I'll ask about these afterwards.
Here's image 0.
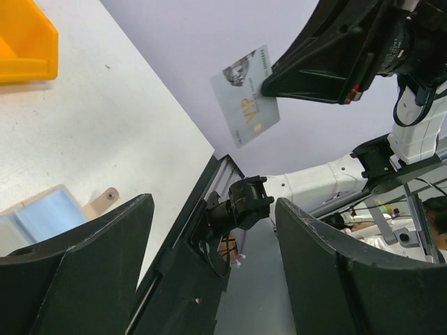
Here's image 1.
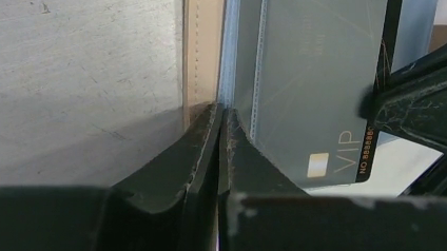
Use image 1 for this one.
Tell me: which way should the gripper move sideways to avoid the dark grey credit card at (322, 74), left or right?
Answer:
left
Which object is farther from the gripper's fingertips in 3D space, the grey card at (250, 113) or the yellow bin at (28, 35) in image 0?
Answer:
yellow bin
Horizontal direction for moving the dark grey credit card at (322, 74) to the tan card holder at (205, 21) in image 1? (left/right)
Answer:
left
